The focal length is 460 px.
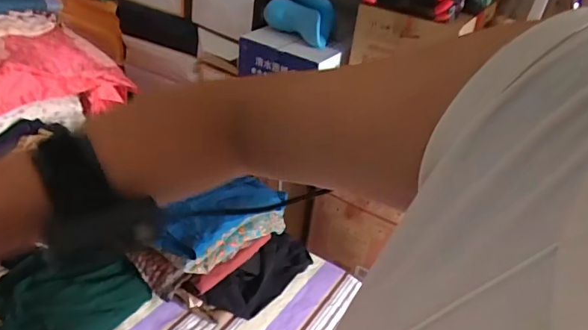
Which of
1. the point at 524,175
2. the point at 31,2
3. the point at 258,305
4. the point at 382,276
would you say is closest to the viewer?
the point at 524,175

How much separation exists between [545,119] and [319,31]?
42.48 inches

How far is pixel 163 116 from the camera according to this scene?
0.330 metres

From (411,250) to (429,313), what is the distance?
0.035m

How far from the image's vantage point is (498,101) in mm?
222

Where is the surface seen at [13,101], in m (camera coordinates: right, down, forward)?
(-0.748, -0.168, 1.217)

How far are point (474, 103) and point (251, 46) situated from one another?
3.235 ft

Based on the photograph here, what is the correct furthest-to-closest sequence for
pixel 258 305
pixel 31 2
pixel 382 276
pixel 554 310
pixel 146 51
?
1. pixel 146 51
2. pixel 31 2
3. pixel 258 305
4. pixel 382 276
5. pixel 554 310

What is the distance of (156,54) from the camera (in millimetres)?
1496

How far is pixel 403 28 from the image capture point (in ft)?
3.713

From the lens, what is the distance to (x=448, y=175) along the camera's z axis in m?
0.238

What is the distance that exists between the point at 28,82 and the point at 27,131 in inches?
5.11

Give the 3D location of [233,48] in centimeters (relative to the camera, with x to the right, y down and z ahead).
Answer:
(-18.1, -34.6, 138.2)

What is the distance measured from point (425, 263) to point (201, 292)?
94.0cm

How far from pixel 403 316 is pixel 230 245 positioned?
35.43 inches

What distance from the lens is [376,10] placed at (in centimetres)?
113.2

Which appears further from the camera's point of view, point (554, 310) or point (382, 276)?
point (382, 276)

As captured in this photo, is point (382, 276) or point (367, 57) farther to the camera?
point (367, 57)

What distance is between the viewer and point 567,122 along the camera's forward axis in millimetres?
204

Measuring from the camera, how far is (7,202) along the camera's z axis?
0.893ft

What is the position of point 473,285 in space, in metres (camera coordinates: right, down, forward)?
(0.082, 0.056, 0.215)

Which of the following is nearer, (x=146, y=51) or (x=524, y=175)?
(x=524, y=175)

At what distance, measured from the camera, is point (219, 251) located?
1088 millimetres
